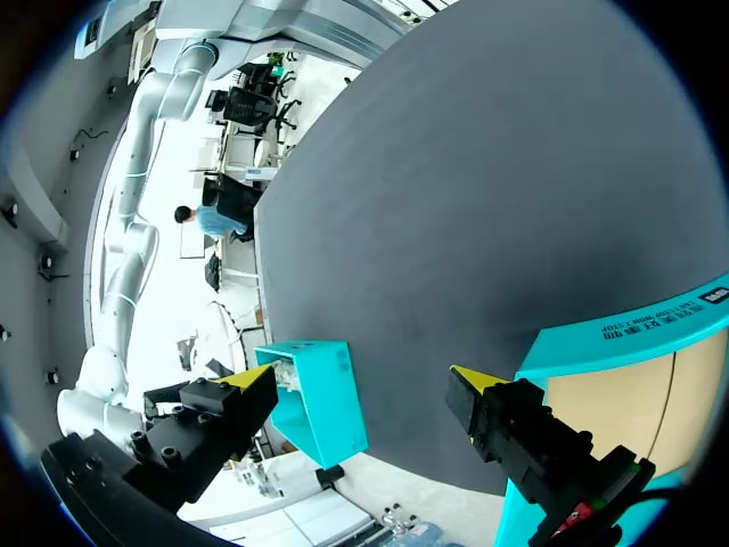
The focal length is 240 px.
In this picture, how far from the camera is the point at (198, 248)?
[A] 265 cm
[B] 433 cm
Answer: A
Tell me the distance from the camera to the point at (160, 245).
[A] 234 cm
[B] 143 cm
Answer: A
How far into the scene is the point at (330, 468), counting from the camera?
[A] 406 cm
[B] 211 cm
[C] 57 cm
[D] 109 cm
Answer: B
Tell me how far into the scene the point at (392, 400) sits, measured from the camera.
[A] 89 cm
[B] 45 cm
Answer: B
